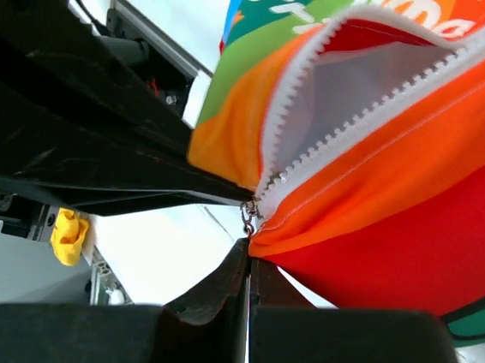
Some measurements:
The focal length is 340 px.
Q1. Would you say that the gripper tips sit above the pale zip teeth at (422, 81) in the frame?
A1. No.

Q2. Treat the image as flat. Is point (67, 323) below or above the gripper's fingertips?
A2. In the image, point (67, 323) is below the gripper's fingertips.

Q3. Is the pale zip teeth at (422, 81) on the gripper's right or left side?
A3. Going by the photo, right.

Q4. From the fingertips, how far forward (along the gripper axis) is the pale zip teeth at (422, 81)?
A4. The pale zip teeth at (422, 81): 1.9cm.

